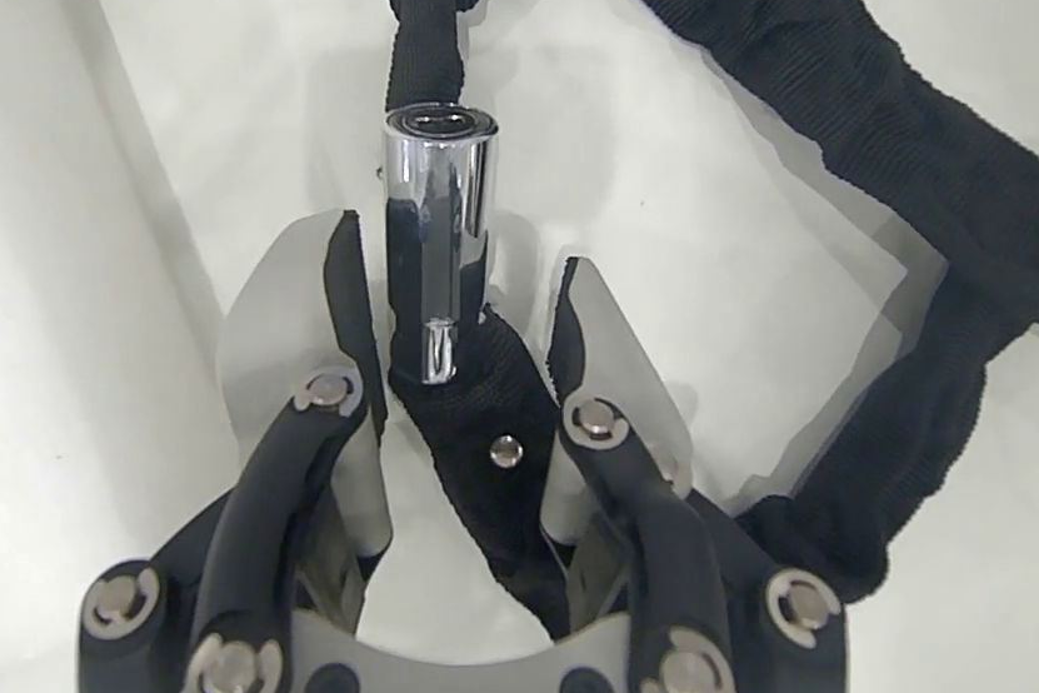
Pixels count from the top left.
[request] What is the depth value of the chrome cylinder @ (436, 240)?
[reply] 99 mm
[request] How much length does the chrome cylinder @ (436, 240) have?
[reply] 51 mm
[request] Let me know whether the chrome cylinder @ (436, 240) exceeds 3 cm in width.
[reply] no
